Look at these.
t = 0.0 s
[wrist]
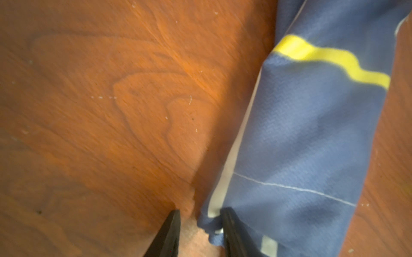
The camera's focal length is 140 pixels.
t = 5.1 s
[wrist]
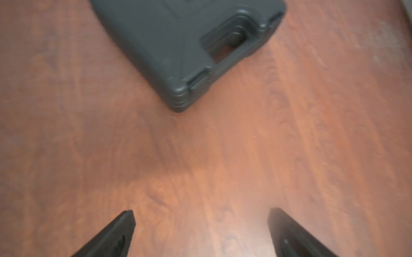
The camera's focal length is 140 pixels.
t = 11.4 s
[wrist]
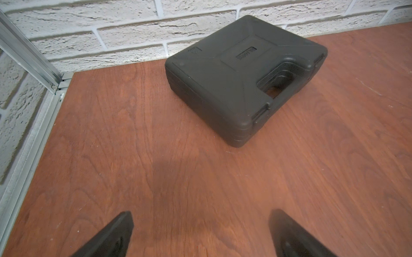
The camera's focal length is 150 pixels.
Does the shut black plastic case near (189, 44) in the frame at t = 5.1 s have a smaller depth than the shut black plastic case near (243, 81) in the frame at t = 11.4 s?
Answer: Yes.
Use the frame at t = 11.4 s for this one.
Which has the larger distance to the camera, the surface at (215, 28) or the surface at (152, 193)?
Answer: The surface at (215, 28).
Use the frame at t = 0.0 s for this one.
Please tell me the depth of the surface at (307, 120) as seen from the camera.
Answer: 8.5 cm.
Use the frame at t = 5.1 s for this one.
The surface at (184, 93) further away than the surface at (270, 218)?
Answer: Yes.
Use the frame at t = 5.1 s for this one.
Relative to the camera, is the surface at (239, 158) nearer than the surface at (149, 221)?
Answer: No.
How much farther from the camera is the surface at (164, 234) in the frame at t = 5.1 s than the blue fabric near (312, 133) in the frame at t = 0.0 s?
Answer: 10.2 cm.
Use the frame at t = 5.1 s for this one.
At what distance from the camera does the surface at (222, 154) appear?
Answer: 22.2 cm.
